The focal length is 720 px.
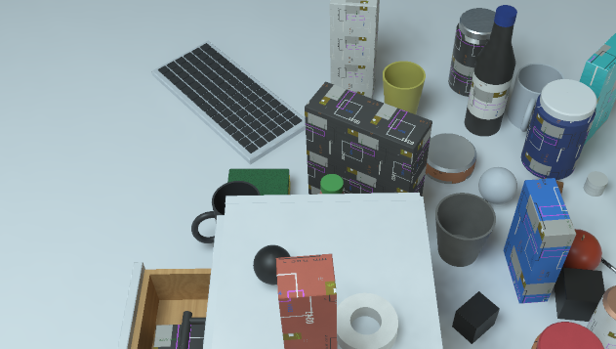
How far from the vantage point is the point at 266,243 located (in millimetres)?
821

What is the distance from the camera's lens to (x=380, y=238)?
821 mm

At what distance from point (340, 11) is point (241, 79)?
0.832ft

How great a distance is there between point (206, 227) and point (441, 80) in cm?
50.9

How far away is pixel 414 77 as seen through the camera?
3.893 feet

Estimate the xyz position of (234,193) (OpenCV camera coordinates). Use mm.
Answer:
(-107, 27, 1045)

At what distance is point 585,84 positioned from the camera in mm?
1089

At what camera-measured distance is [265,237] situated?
827 mm

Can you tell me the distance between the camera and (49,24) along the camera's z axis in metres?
1.448

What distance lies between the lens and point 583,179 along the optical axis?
113.8 cm

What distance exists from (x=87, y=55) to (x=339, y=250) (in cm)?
79.9

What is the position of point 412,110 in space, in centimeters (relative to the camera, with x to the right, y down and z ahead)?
(17.1, -10.4, 118.3)

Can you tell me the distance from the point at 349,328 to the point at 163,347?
0.301 meters

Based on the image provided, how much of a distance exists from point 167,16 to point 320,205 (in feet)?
2.491

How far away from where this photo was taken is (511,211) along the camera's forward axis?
1.102 metres

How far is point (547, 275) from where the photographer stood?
945mm

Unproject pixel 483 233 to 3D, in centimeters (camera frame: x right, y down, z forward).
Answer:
(25.0, 8.3, 102.7)

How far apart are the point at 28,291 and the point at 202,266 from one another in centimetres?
25.5
